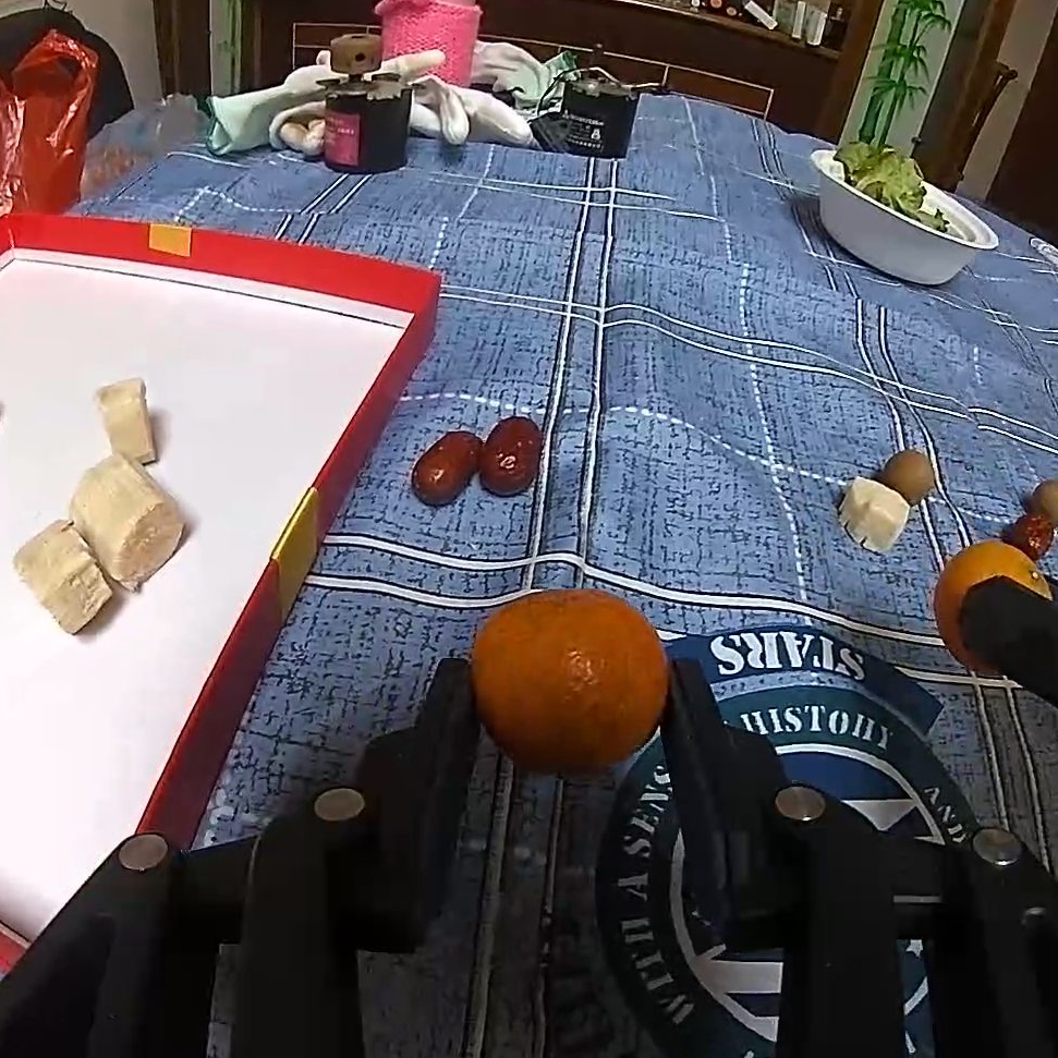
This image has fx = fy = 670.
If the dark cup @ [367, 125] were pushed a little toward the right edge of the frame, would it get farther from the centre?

no

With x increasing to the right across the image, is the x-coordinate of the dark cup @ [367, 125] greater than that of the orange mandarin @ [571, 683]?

no

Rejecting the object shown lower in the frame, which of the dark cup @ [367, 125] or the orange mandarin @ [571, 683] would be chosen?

the dark cup

